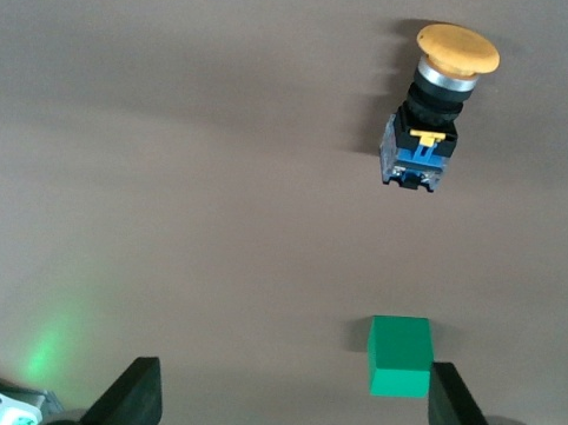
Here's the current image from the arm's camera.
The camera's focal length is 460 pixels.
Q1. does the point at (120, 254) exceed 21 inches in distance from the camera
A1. No

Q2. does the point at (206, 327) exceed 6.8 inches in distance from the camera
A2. Yes

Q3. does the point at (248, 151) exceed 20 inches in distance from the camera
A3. No

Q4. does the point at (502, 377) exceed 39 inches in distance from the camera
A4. No

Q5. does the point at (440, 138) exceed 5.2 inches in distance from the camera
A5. Yes

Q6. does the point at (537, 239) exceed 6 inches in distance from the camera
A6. Yes

